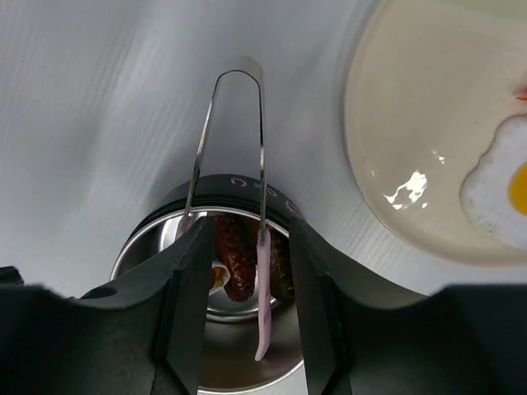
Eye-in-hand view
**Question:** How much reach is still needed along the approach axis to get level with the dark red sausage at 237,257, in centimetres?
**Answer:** 2.3 centimetres more.

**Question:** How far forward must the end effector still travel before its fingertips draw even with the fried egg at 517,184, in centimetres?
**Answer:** About 5.4 centimetres.

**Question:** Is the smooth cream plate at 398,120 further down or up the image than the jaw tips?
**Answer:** In the image, the smooth cream plate at 398,120 appears further up.

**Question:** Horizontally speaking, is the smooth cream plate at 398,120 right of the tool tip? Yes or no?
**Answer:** yes

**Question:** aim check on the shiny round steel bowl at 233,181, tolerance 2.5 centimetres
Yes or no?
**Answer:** no

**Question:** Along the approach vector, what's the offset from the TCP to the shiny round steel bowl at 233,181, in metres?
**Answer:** Something like 0.052 metres.

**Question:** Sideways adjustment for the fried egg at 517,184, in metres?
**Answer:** 0.162 metres right or so.

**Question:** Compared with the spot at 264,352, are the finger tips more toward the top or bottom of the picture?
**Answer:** The finger tips are nearer the top of the picture than the spot at 264,352.

